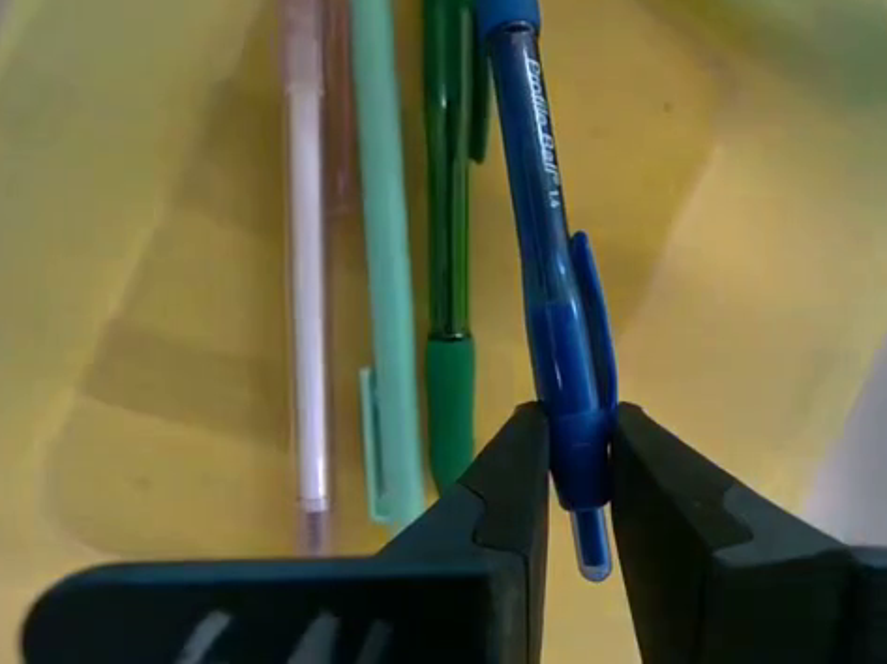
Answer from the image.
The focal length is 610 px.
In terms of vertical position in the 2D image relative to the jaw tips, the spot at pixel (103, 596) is further down.
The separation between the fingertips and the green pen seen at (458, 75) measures 8.1 cm.
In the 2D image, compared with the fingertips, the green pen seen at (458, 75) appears higher.
